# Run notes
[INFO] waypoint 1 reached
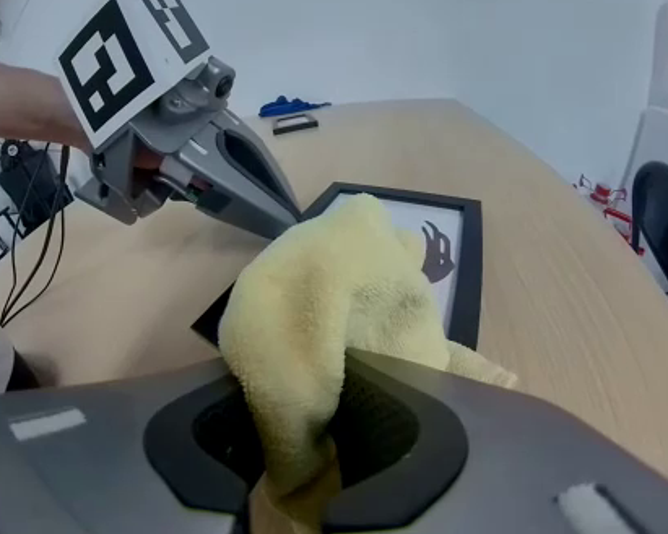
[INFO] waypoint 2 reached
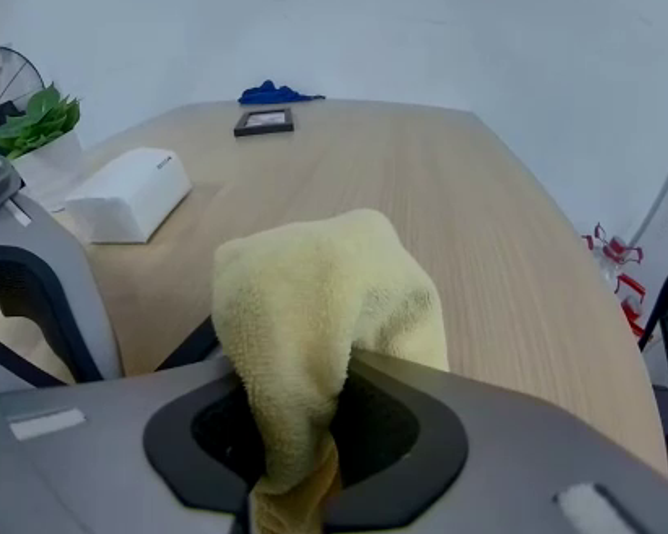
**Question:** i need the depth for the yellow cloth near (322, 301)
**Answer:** roughly 7.7 centimetres

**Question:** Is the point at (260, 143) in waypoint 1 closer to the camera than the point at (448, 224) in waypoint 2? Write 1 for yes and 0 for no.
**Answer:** 1

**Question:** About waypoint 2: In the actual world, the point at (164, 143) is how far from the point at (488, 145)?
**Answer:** roughly 62.9 centimetres

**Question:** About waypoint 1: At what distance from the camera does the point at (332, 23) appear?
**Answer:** roughly 57.0 centimetres

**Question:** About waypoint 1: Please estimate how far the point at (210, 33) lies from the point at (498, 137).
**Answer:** roughly 104.1 centimetres

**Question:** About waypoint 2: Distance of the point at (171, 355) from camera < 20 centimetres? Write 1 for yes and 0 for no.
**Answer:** 1

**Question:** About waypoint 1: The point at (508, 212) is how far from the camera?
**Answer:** roughly 20.2 centimetres

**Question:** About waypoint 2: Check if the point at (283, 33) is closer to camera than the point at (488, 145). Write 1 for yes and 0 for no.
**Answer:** 0

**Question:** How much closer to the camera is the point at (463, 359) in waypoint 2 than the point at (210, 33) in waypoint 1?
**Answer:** 48.0 centimetres

